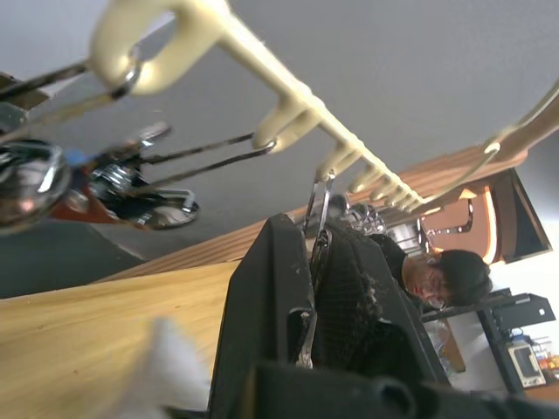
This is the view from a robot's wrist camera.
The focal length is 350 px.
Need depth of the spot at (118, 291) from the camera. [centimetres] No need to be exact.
Around 33 centimetres

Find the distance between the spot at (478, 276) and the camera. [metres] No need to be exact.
Around 0.90 metres

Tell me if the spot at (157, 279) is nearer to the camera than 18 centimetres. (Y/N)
N

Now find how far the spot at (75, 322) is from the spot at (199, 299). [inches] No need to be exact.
Around 7 inches

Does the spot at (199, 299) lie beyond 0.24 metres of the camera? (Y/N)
Y

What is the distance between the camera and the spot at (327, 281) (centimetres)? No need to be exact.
Around 8 centimetres

